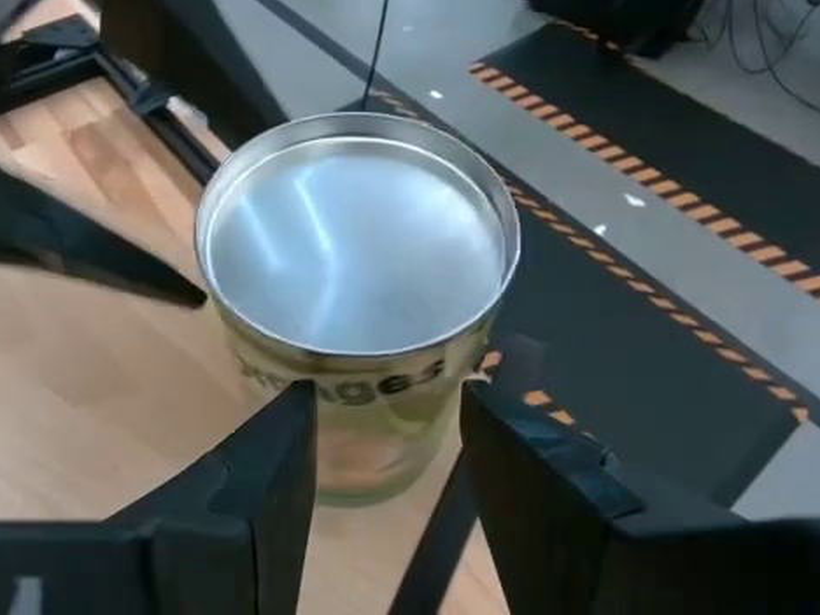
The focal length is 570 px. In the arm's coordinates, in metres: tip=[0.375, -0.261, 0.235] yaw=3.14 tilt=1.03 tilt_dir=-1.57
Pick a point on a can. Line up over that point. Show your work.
Can: at (356, 219)
Going straight down, the gripper lands at: (393, 431)
Gap right in the picture ~ -0.008 m
Gap up in the picture ~ 0.041 m
Picture right, in the arm's axes = (cos(yaw), sin(yaw)) = (cos(3.14), sin(3.14)) = (-1.000, 0.002)
Picture up, in the arm's axes = (-sin(yaw), cos(yaw)) = (-0.002, -1.000)
Move = gap right * picture right + gap up * picture up = -0.008 * (-1.000, 0.002) + 0.041 * (-0.002, -1.000) = (0.008, -0.041) m
New position = tip + move = (0.375, -0.261) + (0.008, -0.041) = (0.383, -0.302) m
Distance to move = sqrt(0.008**2 + (-0.041)**2) = 0.042 m
Lined up already (within 0.02 m)? 0.042 >= 0.02, so no
